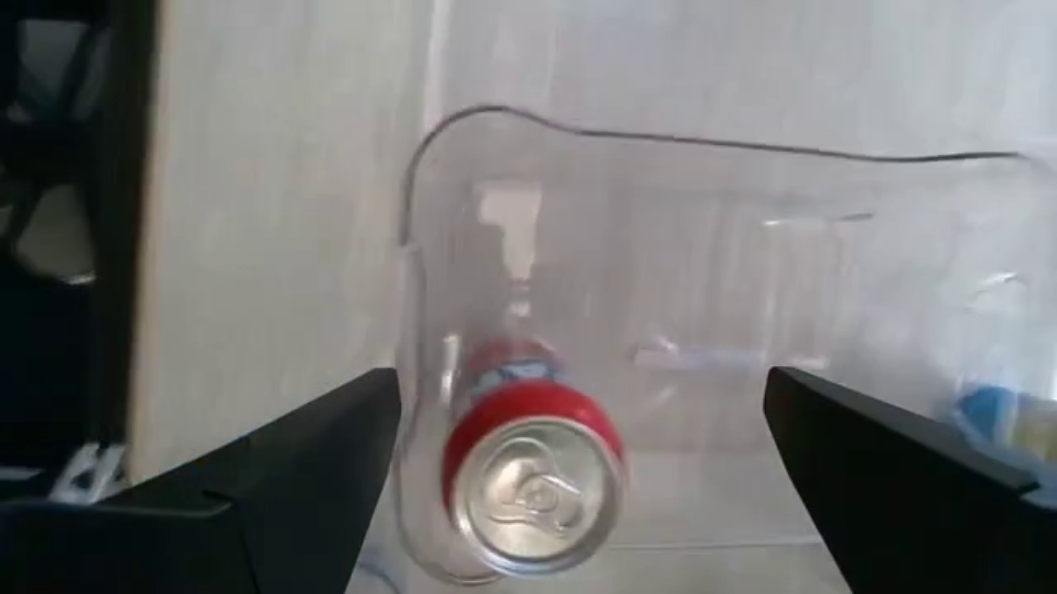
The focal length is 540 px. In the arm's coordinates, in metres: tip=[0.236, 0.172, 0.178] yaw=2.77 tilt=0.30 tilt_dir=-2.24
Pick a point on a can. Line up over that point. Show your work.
Can: pixel (534, 451)
Going straight down, the gripper lands at: (527, 306)
Gap right in the picture: about -0.004 m
Gap up in the picture: about -0.042 m
Picture right, in the arm's axes = (cos(yaw), sin(yaw)) = (cos(2.77), sin(2.77)) = (-0.932, 0.363)
Picture up, in the arm's axes = (-sin(yaw), cos(yaw)) = (-0.363, -0.932)
Move = gap right * picture right + gap up * picture up = -0.004 * (-0.932, 0.363) + (-0.042) * (-0.363, -0.932) = (0.019, 0.038) m
New position = tip + move = (0.236, 0.172) + (0.019, 0.038) = (0.255, 0.210) m
Distance to move = sqrt(0.019^2 + 0.038^2) = 0.042 m
Lined up before the move (within 0.02 m)? 0.042 >= 0.02, so no
